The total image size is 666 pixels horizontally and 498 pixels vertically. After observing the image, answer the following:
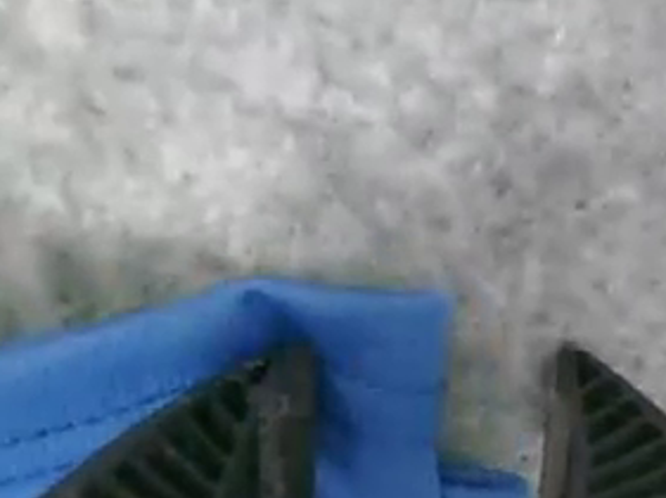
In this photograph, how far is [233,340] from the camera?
11.5 cm

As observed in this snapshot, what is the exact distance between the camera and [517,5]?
0.324 feet

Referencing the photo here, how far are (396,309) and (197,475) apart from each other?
2.6 centimetres

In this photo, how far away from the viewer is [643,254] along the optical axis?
0.358 feet

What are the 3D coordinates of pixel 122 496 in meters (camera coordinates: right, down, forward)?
(-0.019, 0.023, 0.100)

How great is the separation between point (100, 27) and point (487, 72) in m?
0.037

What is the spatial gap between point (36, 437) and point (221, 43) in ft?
0.161

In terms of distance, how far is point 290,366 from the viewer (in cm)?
11.4

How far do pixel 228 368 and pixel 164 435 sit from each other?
1.2 cm

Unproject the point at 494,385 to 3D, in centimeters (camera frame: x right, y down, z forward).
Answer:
(1.8, 1.5, 11.7)

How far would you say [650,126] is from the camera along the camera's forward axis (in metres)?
0.103

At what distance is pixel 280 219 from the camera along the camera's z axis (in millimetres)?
107

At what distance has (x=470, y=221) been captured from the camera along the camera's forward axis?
0.107 meters

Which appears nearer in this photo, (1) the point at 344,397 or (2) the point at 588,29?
(2) the point at 588,29

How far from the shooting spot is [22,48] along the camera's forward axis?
0.331 ft

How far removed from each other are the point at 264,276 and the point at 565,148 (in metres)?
0.033

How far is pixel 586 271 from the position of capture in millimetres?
110

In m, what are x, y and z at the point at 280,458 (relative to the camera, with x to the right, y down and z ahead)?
(-0.005, 0.021, 0.110)

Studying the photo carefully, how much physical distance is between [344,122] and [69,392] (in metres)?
0.043

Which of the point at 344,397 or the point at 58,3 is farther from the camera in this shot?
the point at 344,397
